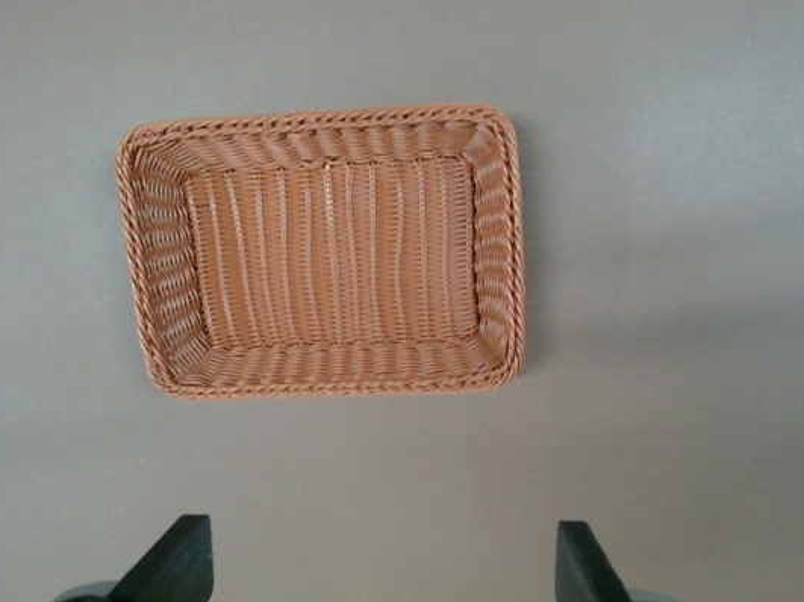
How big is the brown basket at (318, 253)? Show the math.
Actual size ≈ 34.4 cm
Edge pixels: (129, 264), (521, 244)
Apparent size = √((521 - 129)² + (264 - 244)²) = 393 px
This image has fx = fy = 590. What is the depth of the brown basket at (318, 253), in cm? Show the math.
Distance from the camera = focal length × actual size / apparent size = 590 × 34.4 / 393 = 51.6 cm
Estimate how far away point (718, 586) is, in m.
0.62
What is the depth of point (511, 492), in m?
0.61
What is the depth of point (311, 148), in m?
0.52
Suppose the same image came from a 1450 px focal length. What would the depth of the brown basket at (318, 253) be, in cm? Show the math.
Distance from the camera = focal length × actual size / apparent size = 1450 × 34.4 / 393 = 126.9 cm
